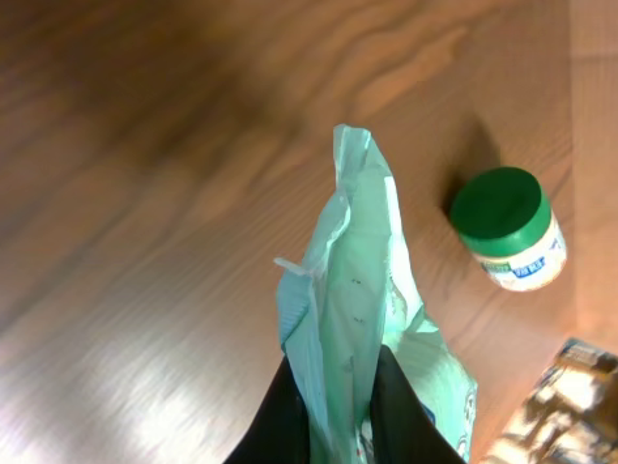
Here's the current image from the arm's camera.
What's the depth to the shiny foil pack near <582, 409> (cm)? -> approximately 156.8 cm
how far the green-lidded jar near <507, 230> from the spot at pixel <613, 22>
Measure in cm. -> approximately 23.1 cm
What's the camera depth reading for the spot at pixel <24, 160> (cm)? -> approximately 16.2 cm
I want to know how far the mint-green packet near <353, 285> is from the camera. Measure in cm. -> approximately 8.9 cm
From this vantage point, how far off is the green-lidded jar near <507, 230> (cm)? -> approximately 28.6 cm
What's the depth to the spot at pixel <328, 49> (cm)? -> approximately 23.1 cm
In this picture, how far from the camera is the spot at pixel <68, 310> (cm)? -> approximately 18.2 cm
